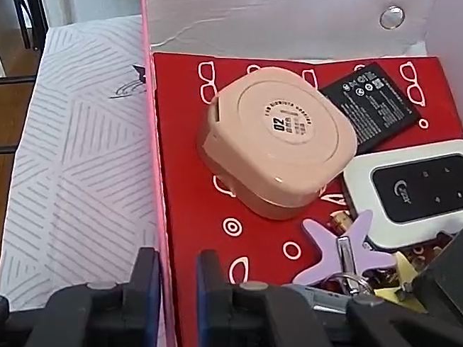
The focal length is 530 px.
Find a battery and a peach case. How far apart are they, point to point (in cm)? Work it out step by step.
Battery: at (378, 106), depth ≈ 30.9 cm
Peach case: at (276, 141), depth ≈ 25.6 cm
Difference across the image ≈ 7.9 cm
Depth difference = 30.9 − 25.6 = 5.3 cm
Total distance = √(difference across the image² + depth difference²) = √(7.9² + 5.3²) = 9.5 cm
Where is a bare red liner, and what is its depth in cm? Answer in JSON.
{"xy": [191, 156], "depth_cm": 27.5}
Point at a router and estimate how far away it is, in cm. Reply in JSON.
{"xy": [425, 191], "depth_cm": 27.1}
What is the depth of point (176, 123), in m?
0.29
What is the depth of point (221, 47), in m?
0.34
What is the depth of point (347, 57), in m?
0.35
